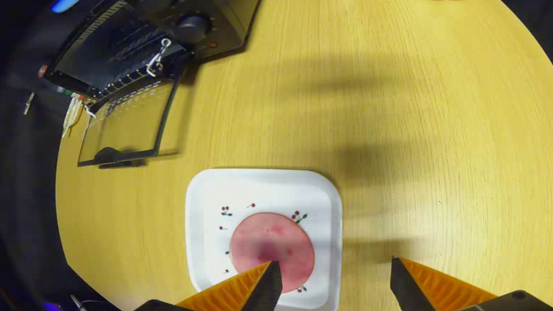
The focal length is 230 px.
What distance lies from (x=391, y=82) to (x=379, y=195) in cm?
12.4

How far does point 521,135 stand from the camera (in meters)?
0.13

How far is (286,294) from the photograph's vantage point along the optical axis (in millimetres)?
193

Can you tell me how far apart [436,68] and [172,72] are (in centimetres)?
30.2

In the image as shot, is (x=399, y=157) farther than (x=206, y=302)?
Yes

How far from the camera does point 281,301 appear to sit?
0.19 meters

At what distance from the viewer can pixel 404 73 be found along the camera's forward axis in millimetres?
191

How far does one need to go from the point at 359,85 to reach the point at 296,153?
0.10 m

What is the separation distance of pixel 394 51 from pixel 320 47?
0.08m

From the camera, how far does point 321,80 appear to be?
223 mm

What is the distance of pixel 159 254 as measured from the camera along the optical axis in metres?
0.27

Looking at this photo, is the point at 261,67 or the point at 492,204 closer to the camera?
the point at 492,204

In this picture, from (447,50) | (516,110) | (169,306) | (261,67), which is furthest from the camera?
(261,67)

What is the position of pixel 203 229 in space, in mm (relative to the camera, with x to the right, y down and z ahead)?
(-85, 91, 243)

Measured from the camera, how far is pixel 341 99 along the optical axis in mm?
211

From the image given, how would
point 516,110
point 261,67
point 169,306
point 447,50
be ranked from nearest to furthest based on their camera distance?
point 169,306, point 516,110, point 447,50, point 261,67

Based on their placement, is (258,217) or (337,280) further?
(258,217)

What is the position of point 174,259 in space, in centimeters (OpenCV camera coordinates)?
(-14.5, 15.0, 26.1)

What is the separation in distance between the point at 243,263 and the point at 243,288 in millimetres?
114

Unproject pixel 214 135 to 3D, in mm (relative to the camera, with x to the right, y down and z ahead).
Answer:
(-72, -26, 262)

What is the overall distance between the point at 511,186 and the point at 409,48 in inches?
7.59

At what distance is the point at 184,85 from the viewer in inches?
11.93

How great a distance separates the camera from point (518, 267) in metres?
0.11
